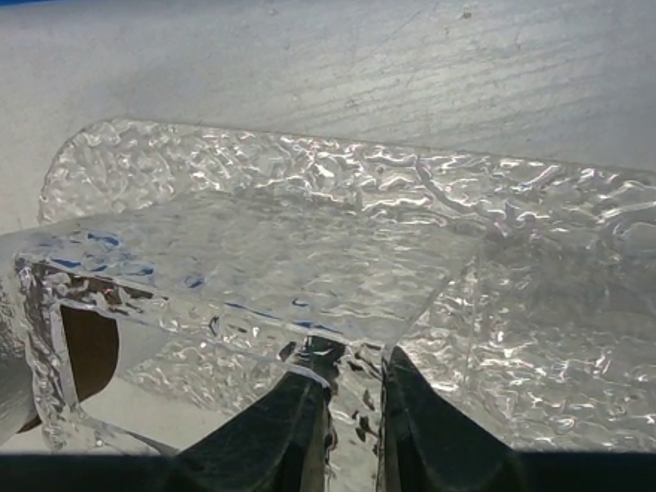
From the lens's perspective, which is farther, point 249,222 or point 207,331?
point 249,222

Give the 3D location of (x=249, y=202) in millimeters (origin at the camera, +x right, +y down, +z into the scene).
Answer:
(-28, -15, 213)

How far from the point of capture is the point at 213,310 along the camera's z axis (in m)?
0.132

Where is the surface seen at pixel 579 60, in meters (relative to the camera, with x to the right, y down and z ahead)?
(0.069, -0.051, 0.159)

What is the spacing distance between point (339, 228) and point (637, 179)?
0.288ft

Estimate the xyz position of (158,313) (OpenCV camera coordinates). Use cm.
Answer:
(-4.0, 1.6, 14.1)

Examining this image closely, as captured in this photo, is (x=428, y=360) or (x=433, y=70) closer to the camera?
(x=433, y=70)

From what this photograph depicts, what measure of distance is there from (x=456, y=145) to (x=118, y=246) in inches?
4.02

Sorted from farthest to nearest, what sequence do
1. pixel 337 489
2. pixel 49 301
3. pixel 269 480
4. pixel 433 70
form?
pixel 433 70, pixel 49 301, pixel 337 489, pixel 269 480

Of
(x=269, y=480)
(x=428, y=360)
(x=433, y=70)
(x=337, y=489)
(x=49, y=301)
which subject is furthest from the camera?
(x=428, y=360)

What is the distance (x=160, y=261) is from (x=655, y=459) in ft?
0.445

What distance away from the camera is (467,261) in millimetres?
182

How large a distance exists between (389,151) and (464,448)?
0.125 metres

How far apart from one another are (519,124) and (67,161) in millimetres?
185

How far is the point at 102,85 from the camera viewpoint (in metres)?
0.239

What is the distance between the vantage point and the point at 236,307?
5.12 inches

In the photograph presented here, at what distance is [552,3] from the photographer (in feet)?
0.523

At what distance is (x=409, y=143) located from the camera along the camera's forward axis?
187 millimetres

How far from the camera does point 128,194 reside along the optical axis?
0.803ft

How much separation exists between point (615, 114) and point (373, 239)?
76mm

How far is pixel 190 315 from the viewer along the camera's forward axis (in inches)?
5.38

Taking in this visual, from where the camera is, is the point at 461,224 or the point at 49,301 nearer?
the point at 49,301

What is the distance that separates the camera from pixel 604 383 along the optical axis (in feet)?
0.570
